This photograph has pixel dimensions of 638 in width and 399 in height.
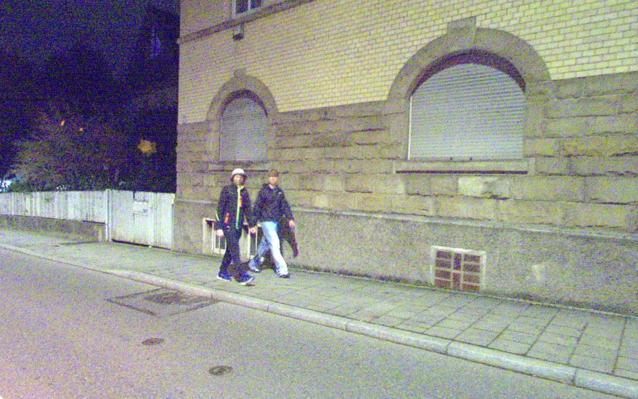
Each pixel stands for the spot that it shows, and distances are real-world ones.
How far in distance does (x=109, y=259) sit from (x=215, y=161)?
10.9 feet

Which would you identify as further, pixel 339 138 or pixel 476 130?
pixel 339 138

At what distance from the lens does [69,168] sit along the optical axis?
1573cm

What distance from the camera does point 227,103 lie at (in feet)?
31.2

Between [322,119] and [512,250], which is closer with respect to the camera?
[512,250]

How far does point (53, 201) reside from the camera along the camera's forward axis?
1512cm

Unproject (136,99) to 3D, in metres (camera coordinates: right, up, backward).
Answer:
(-16.52, 8.73, -38.25)

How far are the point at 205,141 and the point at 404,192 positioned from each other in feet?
16.7

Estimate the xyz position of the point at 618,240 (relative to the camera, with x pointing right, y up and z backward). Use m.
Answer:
(3.36, -0.45, -5.14)

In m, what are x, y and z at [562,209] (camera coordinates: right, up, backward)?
(2.93, -0.11, -5.47)

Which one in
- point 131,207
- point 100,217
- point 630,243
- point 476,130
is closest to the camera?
point 630,243

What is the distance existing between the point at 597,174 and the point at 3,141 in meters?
31.8

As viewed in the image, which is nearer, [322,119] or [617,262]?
[617,262]

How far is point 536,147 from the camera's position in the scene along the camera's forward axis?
222 inches

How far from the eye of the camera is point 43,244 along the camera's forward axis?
12573 mm

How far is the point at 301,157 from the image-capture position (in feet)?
26.2

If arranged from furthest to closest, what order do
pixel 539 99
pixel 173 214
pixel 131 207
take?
pixel 131 207 > pixel 173 214 > pixel 539 99

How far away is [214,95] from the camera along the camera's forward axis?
9.56 meters

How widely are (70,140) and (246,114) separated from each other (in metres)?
11.5

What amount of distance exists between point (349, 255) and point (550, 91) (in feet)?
12.0

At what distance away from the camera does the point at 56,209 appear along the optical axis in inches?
591

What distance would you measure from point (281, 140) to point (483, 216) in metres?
3.92

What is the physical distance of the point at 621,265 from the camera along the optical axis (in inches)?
200
